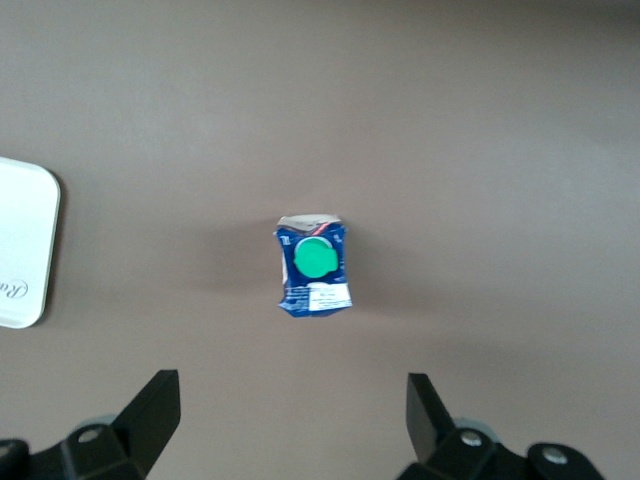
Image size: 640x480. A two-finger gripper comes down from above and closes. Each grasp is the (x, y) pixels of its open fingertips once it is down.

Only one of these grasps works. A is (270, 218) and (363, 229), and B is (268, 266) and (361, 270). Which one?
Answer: B

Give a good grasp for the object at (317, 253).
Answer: [[273, 272], [356, 267]]

